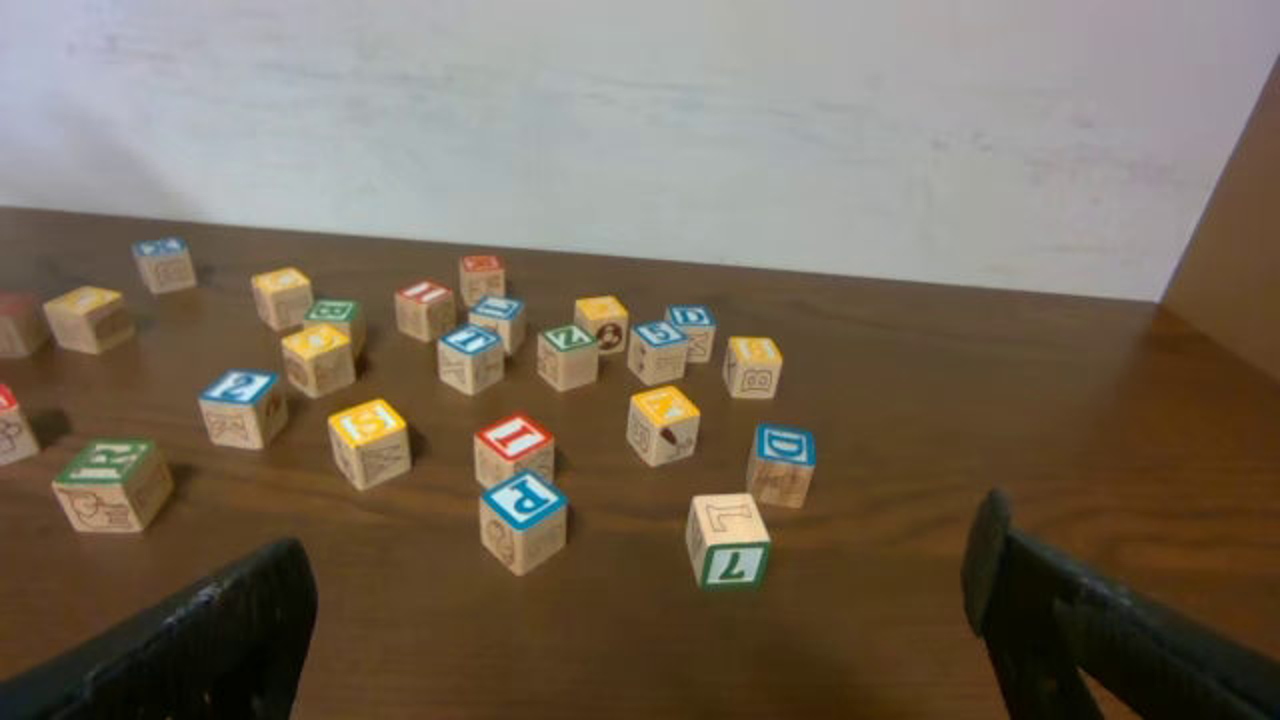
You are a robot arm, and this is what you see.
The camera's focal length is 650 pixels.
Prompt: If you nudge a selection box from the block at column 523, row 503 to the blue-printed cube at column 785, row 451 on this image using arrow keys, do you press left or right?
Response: Right.

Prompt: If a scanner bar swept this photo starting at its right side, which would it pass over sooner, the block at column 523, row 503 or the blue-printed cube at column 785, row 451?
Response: The blue-printed cube.

